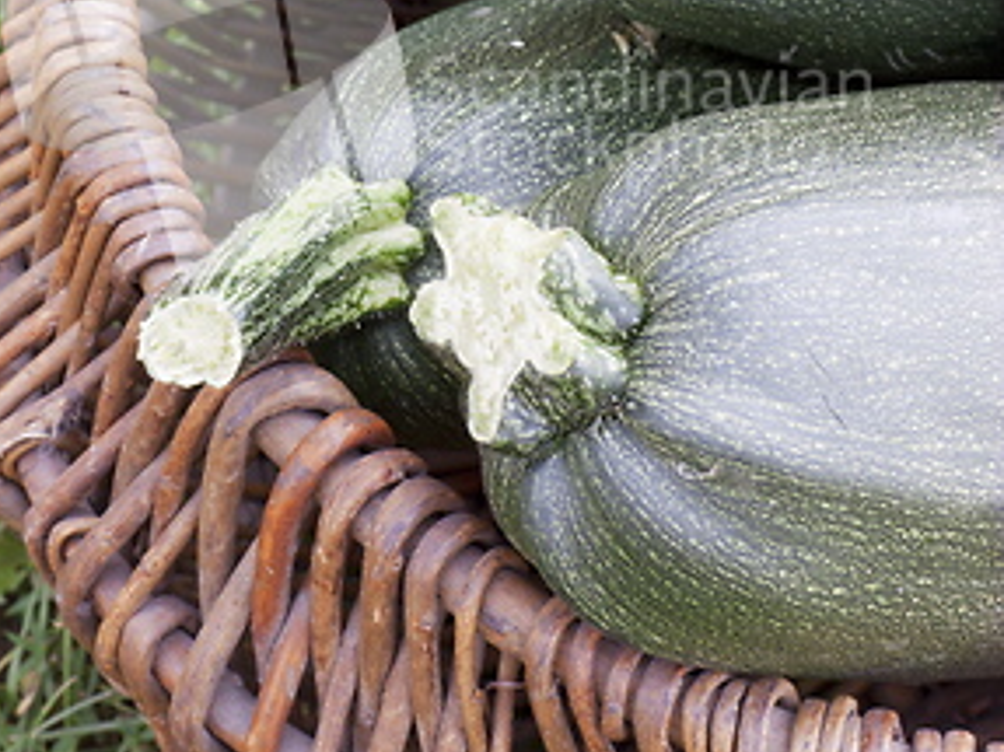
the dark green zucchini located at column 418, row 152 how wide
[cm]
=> ~10.7 cm.
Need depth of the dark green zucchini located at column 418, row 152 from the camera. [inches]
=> ~25.9 in.
